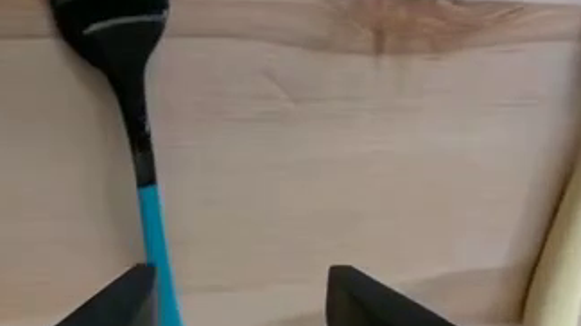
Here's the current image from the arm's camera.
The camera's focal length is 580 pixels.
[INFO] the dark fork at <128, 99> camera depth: 13cm
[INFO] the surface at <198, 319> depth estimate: 18cm
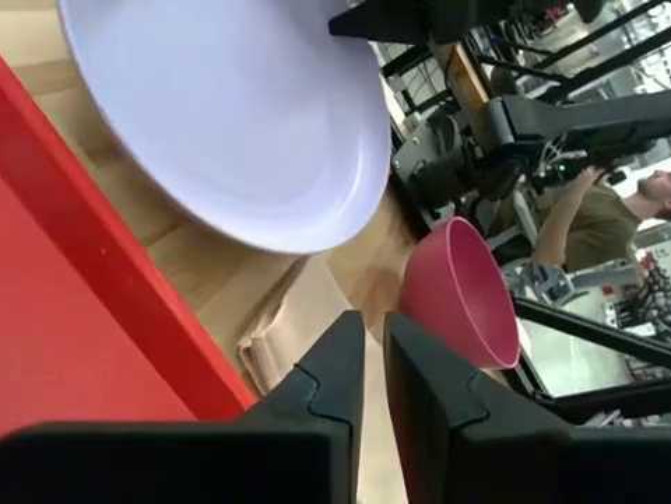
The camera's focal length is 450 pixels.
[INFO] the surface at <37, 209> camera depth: 20cm
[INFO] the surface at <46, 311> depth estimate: 19cm
